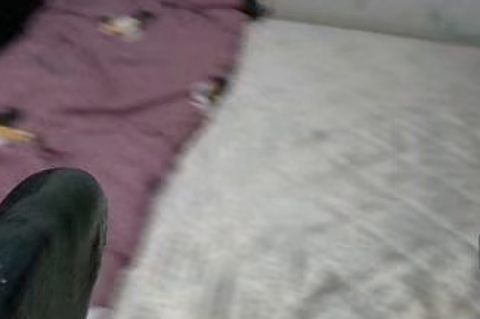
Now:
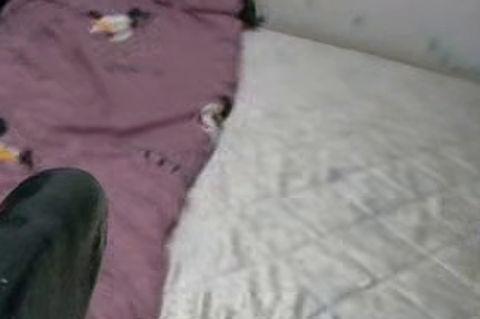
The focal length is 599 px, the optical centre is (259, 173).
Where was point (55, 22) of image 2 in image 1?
[69, 29]
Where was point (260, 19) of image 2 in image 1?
[262, 10]
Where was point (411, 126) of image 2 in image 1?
[403, 90]
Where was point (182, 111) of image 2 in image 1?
[175, 91]
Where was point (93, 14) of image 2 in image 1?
[104, 18]
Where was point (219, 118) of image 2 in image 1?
[212, 97]
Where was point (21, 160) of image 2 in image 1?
[33, 140]
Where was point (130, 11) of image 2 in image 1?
[140, 13]
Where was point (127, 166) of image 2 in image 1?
[121, 137]
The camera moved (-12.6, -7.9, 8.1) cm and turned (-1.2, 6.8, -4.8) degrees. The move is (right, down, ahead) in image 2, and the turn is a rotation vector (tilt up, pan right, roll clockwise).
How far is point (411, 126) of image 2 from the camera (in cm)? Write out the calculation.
Match in image 1: (403, 90)
Lens distortion: small
Without the rotation = (403, 90) rotated by (1.2, -6.8, 4.8) degrees = (337, 88)
Parallax in x = 337 - 411 = -74 px
Pixels from centre = 337 - 259 = 78 px
Depth = (focal length * move right - pixels from centre * move ahead) / parallax = (599 * (-12.6) - 78 * 8.1) / (-74) = (-7547.4 - 631.8) / (-74) = -8179.2 / (-74) = 110.5 cm
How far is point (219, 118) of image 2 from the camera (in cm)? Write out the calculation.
Match in image 1: (212, 97)
Lens distortion: small
Without the rotation = (212, 97) rotated by (1.2, -6.8, 4.8) degrees = (147, 76)
Parallax in x = 147 - 219 = -72 px
Pixels from centre = 147 - 259 = -112 px
Depth = (focal length * move right - pixels from centre * move ahead) / parallax = (599 * (-12.6) - (-112) * 8.1) / (-72) = (-7547.4 - (-907.2)) / (-72) = -6640.2 / (-72) = 92.2 cm
